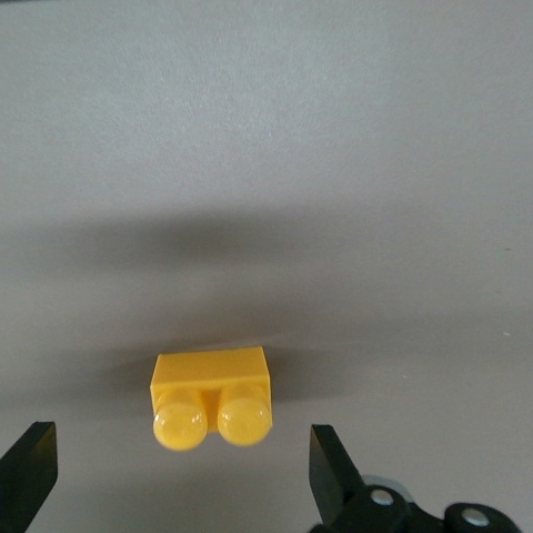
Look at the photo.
Q1. Tell me the distance between the camera and the yellow block. Tell me briefly.
A1. Its depth is about 222 millimeters.

Q2. Determine the left-right offset of the yellow block from the fingertips. Tell me briefly.
A2. My estimate is 6 millimeters to the right.

